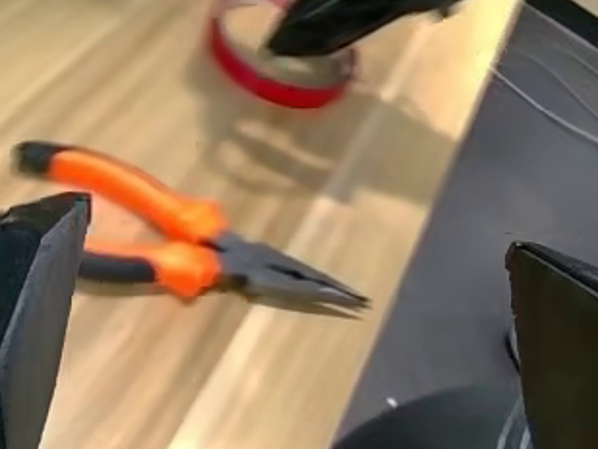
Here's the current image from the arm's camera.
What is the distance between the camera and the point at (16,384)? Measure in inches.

3.5

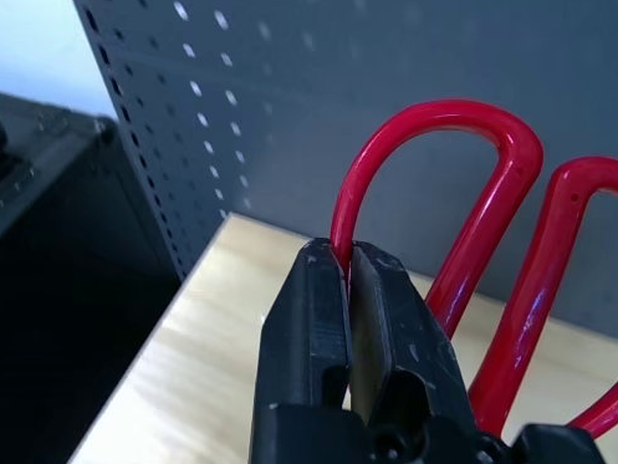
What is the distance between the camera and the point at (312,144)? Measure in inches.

11.5

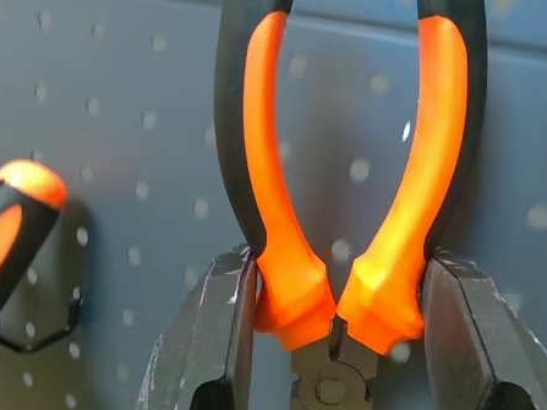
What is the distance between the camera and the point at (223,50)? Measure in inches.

4.4

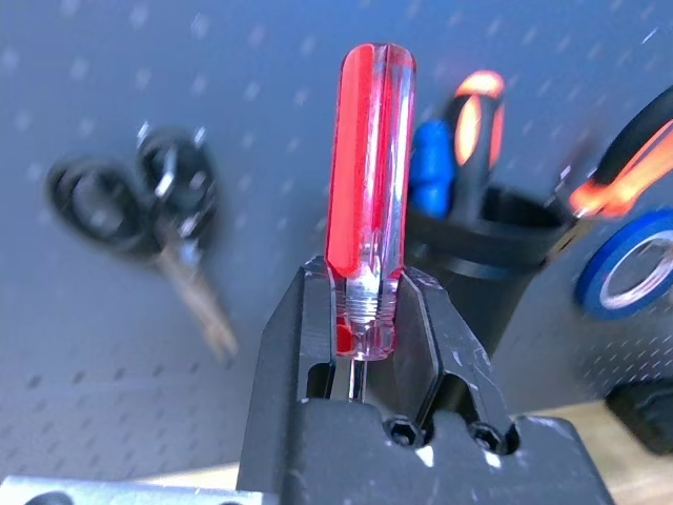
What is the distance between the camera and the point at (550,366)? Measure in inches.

17.5

